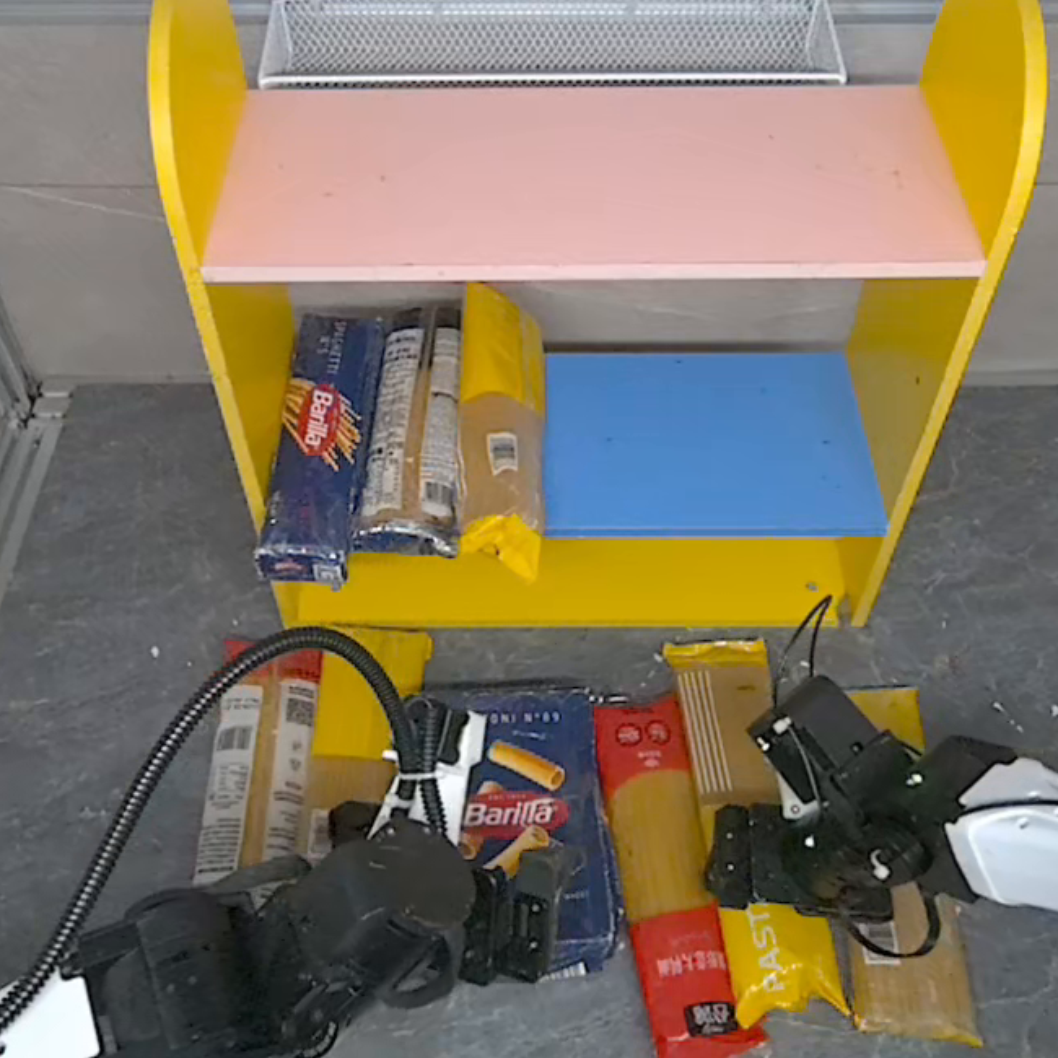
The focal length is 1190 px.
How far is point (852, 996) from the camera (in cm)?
82.7
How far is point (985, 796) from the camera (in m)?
0.618
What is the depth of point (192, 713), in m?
0.513
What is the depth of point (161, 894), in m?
0.542
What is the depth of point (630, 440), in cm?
99.2
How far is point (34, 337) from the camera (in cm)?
122.1
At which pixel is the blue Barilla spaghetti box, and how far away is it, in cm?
(314, 485), 91.4 cm
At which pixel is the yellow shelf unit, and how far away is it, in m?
(798, 267), 0.732 m
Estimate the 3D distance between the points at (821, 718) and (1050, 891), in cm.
16.5
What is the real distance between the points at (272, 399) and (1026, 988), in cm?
72.3
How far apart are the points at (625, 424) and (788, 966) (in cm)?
43.7
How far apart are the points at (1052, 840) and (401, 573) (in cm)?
49.0
